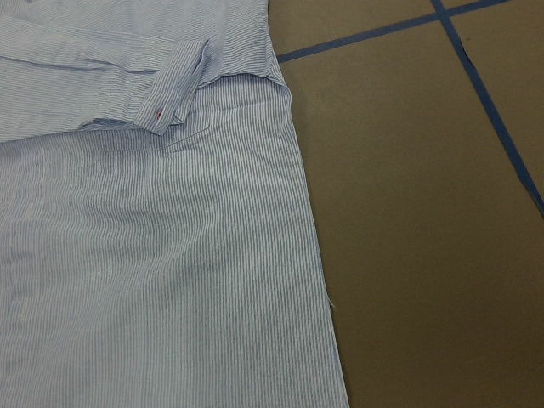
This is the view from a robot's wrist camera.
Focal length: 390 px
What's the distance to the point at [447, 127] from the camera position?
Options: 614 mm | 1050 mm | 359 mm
359 mm

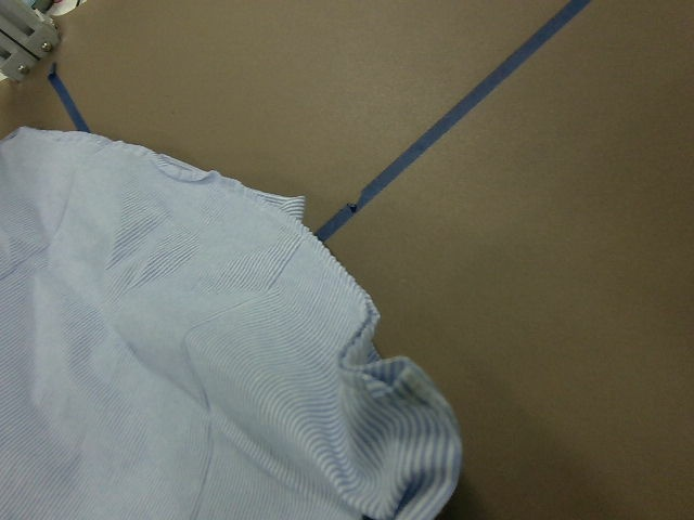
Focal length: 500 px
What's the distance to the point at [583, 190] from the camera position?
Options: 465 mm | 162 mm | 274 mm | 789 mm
274 mm

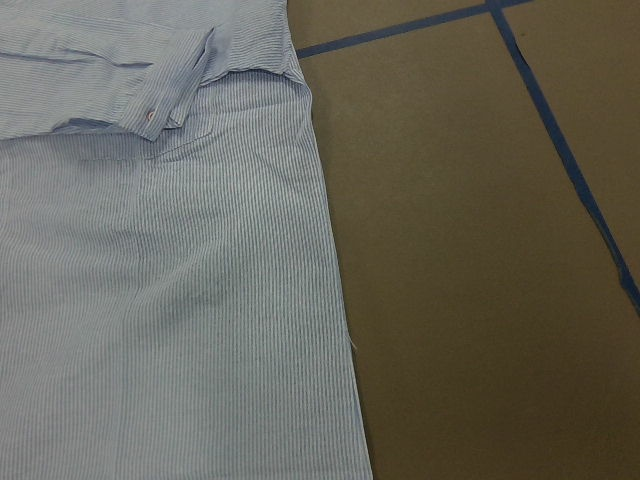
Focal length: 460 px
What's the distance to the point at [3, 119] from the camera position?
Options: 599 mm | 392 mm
392 mm

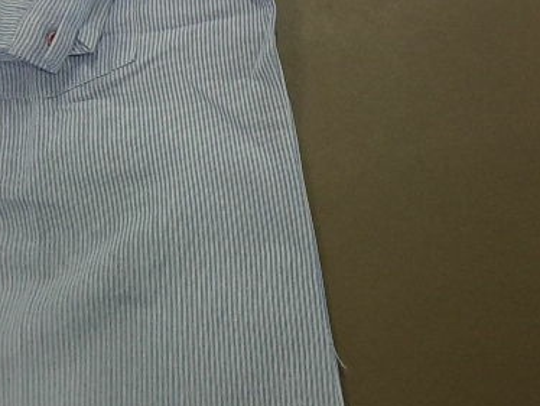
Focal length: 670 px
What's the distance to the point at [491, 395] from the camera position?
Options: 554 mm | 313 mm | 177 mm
313 mm

